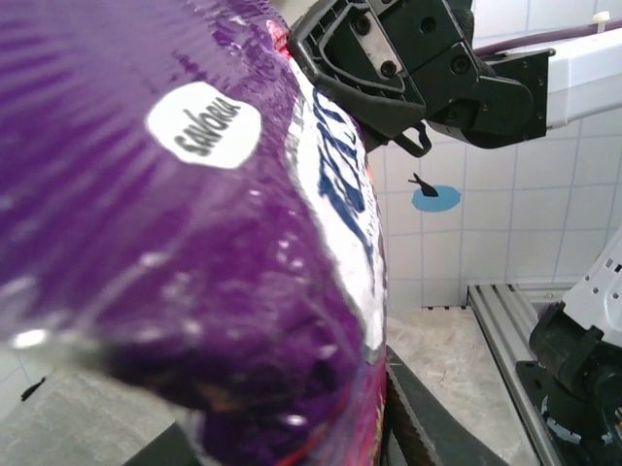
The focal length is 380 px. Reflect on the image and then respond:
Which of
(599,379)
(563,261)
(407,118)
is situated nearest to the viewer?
(407,118)

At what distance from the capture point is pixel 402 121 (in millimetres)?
161

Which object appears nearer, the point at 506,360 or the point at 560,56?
the point at 560,56

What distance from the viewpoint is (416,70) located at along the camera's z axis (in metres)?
0.17

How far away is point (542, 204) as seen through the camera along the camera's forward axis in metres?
0.66

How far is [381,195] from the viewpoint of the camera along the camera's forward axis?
68.9 centimetres

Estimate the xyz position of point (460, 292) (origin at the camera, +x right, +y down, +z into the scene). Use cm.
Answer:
(29.5, 11.4, 74.5)

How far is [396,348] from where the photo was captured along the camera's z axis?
1.977ft

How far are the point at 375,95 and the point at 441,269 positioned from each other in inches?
24.96

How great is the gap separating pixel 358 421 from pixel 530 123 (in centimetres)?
26.1

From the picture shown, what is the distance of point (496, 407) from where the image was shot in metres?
0.48

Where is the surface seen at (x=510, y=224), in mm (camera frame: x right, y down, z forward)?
(361, -18, 681)

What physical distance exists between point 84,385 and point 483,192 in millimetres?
737

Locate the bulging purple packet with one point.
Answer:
[194, 243]

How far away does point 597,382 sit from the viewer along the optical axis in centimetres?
36.4

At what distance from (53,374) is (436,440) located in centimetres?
75.9

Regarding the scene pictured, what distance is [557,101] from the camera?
10.17 inches

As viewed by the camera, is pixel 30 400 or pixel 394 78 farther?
pixel 30 400
